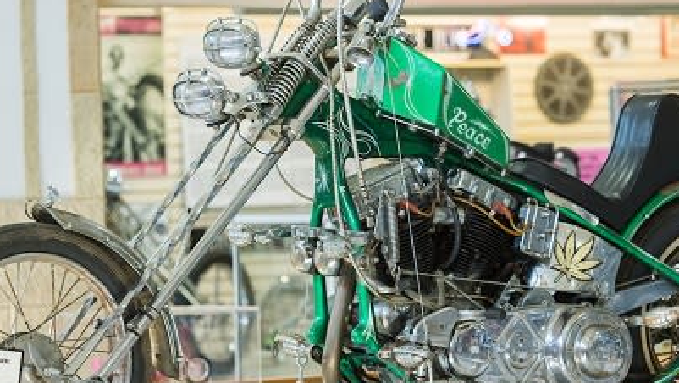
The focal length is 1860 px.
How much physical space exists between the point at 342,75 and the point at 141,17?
13.6ft

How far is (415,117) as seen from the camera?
4151 millimetres

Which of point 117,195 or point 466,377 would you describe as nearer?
point 466,377

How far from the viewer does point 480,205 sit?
430 cm

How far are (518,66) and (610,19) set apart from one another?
699mm

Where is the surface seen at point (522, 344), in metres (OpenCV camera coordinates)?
(0.41, 0.34, 4.17)

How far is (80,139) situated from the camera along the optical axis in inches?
297

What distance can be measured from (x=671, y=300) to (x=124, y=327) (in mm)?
1392

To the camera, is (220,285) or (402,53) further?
(220,285)

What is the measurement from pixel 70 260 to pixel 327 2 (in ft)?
13.5

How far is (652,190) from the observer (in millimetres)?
4585

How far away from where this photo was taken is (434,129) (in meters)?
4.18

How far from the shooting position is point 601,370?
166 inches

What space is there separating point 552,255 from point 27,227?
1245 mm

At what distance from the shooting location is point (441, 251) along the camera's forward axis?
4.27 m

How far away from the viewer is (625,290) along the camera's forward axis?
4467mm

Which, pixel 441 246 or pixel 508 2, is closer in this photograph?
pixel 441 246

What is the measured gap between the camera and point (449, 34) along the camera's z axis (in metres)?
8.68

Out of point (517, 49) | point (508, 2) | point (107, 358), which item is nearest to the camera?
point (107, 358)

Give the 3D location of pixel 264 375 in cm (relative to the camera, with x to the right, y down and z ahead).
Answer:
(-33, 81, 823)

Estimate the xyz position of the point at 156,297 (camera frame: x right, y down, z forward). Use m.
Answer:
(-0.39, 0.23, 3.99)

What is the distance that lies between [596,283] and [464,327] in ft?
1.51

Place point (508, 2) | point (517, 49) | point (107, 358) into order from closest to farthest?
point (107, 358)
point (508, 2)
point (517, 49)
